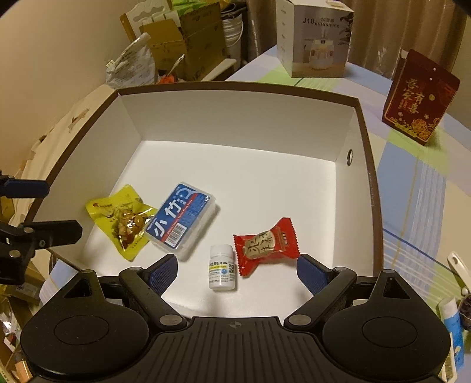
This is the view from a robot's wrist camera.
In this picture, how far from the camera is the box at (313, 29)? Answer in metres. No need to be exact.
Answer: Approx. 0.31 metres.
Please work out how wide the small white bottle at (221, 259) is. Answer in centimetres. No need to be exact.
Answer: Approx. 3 centimetres.
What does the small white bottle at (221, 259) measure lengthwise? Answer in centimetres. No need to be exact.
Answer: Approx. 5 centimetres.
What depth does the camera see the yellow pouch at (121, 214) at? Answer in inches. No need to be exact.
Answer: Approx. 11 inches.
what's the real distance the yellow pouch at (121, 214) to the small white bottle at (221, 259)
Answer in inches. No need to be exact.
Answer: Approx. 6 inches.
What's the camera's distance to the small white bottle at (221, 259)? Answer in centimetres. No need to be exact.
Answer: Approx. 23 centimetres.
